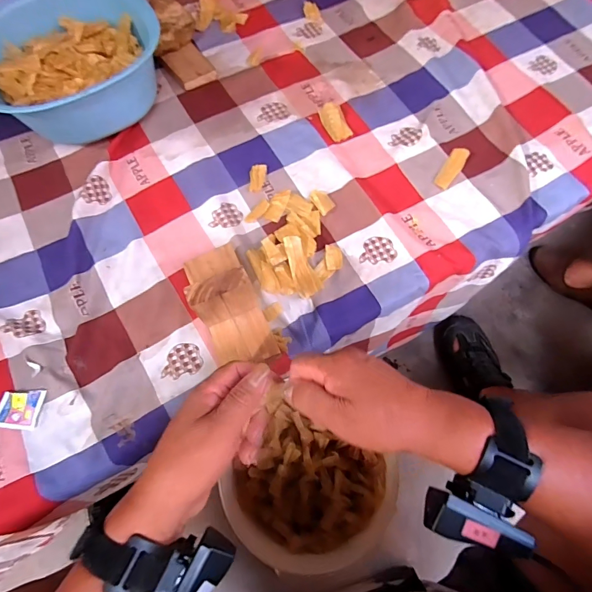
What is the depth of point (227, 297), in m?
0.403
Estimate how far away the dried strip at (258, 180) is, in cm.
55.5
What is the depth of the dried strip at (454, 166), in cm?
55.1
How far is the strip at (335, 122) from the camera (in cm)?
59.1
